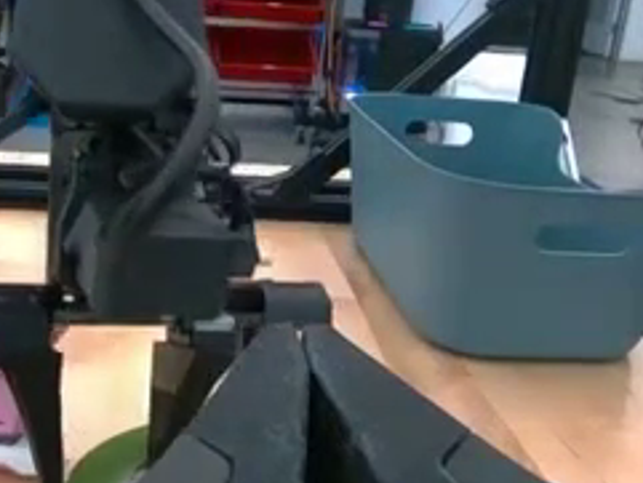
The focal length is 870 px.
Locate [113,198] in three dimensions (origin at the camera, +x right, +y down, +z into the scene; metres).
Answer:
(-0.074, -0.015, 0.299)

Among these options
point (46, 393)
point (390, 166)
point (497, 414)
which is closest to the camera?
point (46, 393)

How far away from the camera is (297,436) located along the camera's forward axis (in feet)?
0.250

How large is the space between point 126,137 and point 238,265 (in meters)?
0.060

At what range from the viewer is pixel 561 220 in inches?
20.48

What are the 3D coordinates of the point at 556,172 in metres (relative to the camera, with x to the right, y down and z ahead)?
(0.191, -0.058, 0.738)

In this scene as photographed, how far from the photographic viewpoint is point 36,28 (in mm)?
266

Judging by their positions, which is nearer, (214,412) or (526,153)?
(214,412)

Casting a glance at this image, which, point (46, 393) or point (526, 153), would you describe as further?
point (526, 153)

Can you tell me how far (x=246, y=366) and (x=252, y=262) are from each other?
220mm

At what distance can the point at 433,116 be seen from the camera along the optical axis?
2.485ft

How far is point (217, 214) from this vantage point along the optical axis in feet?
1.005

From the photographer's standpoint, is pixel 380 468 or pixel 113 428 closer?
pixel 380 468

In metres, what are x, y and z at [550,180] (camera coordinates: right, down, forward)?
(0.187, -0.051, 0.739)

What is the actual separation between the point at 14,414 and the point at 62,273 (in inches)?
3.46

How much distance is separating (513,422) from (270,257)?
0.849 feet

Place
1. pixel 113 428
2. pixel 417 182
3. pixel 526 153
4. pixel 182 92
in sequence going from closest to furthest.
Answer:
pixel 182 92 < pixel 113 428 < pixel 417 182 < pixel 526 153

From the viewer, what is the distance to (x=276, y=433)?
7.6cm

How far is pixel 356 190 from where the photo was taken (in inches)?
27.78

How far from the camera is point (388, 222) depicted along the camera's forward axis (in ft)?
2.014

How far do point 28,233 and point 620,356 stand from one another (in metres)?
0.448

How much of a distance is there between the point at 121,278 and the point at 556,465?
274 mm

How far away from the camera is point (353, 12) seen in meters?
4.011
